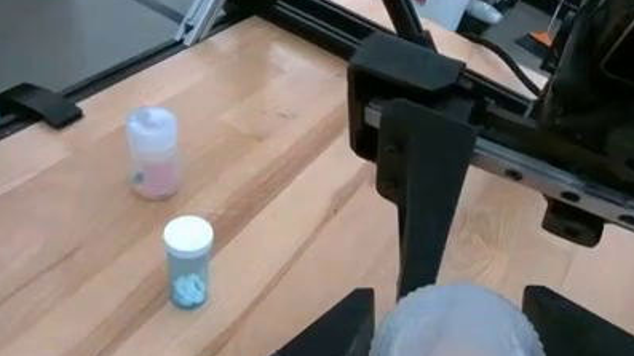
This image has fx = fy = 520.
Query: The length of the bottle at (x=150, y=125) is what? Give it in cm.
Result: 6.6
Query: depth from camera for the bottle at (x=150, y=125)
Give it in cm.
Result: 33.9
